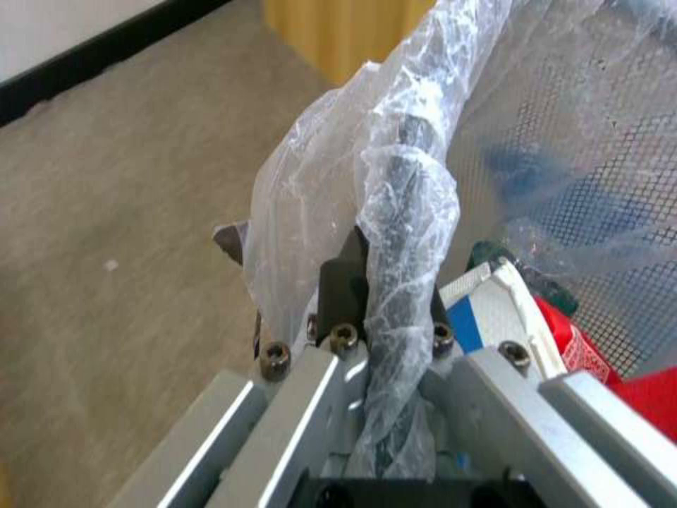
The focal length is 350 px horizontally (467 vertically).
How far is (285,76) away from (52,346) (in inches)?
19.85

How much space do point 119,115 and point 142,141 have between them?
0.07 m

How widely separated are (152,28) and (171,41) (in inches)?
1.43

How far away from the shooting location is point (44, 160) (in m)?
0.56

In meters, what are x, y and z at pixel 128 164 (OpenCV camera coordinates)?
(-0.345, -0.115, 0.562)

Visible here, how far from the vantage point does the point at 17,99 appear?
58.3 cm

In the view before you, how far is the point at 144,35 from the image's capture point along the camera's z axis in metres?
0.67

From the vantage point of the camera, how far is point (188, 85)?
652 mm

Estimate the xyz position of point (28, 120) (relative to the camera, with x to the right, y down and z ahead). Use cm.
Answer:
(-54.0, -17.9, 59.3)

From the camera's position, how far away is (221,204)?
53.5 centimetres

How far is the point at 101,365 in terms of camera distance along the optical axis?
17.00 inches

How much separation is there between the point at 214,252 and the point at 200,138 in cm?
18.7

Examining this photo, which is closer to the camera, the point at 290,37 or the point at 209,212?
the point at 209,212

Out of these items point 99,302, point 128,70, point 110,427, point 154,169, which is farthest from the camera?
point 128,70

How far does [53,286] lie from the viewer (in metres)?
0.47

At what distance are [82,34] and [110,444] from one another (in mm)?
541

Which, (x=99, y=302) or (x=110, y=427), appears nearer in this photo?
(x=110, y=427)

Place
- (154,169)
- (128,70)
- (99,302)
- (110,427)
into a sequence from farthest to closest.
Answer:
(128,70), (154,169), (99,302), (110,427)

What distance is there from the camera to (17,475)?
38.1 centimetres

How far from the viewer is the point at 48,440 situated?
0.40 m

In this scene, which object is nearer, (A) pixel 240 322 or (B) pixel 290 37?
(A) pixel 240 322

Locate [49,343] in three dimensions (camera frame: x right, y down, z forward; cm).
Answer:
(-37.3, 8.4, 43.8)

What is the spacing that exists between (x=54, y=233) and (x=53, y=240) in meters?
0.01
